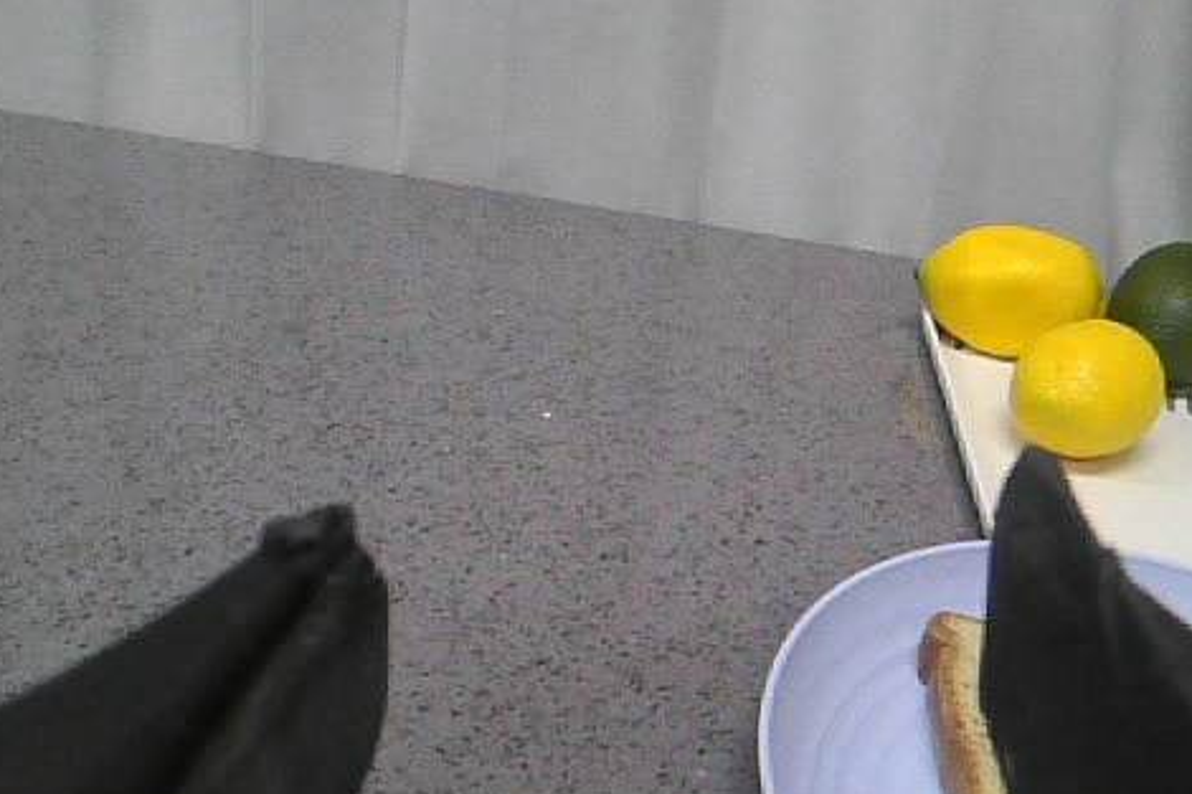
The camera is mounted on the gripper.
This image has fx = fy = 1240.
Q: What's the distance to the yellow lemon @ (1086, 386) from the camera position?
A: approx. 502 mm
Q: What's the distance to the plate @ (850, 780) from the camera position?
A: approx. 327 mm
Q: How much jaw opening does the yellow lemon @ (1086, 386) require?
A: approx. 60 mm
